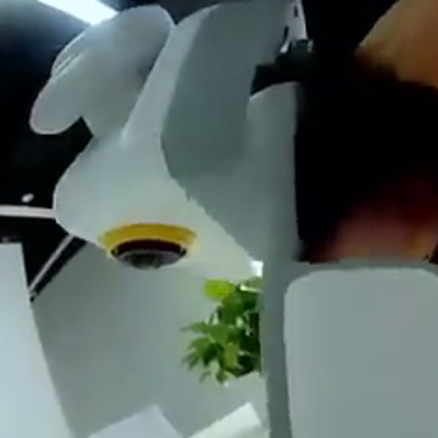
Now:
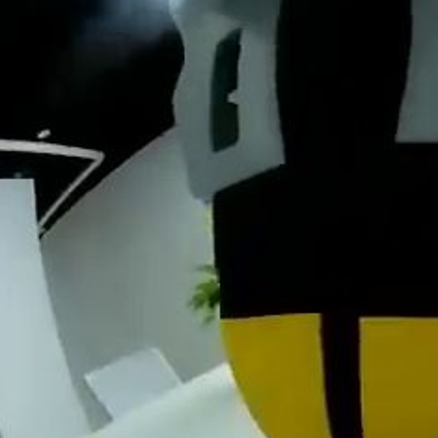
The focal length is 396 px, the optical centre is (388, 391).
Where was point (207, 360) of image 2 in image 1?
[207, 416]
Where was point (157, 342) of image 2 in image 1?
[156, 400]
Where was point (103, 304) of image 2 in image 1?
[98, 366]
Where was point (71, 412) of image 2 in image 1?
out of view
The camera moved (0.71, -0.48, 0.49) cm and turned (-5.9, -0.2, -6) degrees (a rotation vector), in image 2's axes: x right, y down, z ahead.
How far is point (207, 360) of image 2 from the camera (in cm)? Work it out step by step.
Same point in image 1: (207, 416)
Lens distortion: too large to triangulate
Estimated depth ≈ 255.7 cm
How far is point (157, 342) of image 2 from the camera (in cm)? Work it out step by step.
Same point in image 1: (156, 400)
Lens distortion: too large to triangulate
Estimated depth ≈ 255.0 cm
